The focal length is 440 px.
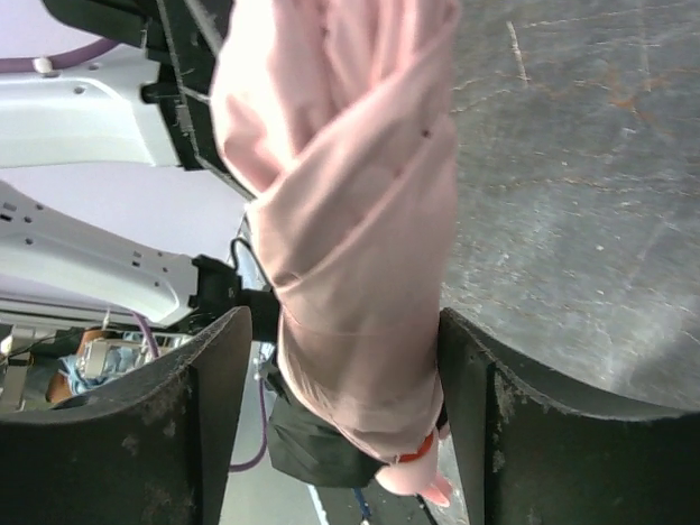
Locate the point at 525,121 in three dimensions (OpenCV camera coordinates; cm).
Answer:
(12.6, -10.1, 31.5)

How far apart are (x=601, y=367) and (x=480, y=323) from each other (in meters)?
0.088

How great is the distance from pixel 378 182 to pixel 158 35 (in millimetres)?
192

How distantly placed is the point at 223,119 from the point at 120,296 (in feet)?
1.279

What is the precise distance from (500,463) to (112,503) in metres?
0.065

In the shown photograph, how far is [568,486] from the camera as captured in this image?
2.38 inches

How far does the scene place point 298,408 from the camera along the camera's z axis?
0.139 m

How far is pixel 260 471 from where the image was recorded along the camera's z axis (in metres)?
0.553

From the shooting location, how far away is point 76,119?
248mm

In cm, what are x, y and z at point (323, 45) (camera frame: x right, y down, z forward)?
(-0.5, -3.7, 7.5)

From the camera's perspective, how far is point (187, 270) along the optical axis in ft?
1.491

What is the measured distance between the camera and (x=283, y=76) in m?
0.073

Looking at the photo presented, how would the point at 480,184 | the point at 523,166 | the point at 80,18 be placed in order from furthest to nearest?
the point at 480,184 > the point at 523,166 > the point at 80,18

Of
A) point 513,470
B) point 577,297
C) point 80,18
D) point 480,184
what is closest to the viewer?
point 513,470

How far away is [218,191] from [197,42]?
26.01 inches

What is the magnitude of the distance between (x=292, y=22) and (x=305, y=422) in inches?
4.39

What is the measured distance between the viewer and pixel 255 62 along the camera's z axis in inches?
2.90

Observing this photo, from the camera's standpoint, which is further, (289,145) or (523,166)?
(523,166)

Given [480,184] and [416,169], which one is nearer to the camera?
[416,169]

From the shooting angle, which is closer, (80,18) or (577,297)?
(80,18)

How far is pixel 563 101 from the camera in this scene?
0.957 ft

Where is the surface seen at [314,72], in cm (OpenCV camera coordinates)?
(-0.6, -3.3, 7.5)

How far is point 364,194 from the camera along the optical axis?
3.28 inches
